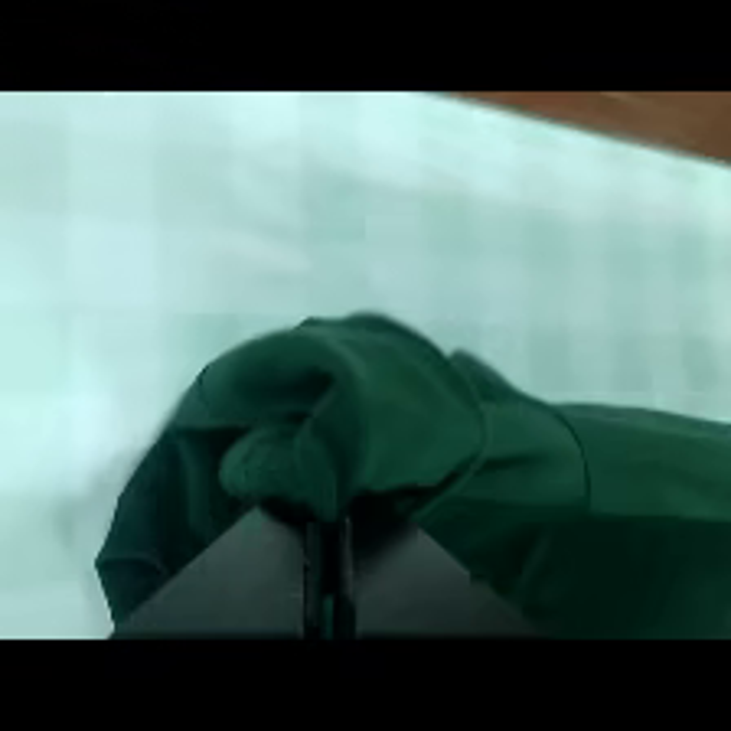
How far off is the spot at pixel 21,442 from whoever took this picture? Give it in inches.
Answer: 13.0
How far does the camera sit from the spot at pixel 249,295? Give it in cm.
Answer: 39.5
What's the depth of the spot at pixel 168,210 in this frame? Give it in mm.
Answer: 377
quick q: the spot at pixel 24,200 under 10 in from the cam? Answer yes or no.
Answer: No.
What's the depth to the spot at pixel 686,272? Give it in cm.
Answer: 59.1
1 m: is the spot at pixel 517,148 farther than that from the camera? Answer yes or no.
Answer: No.
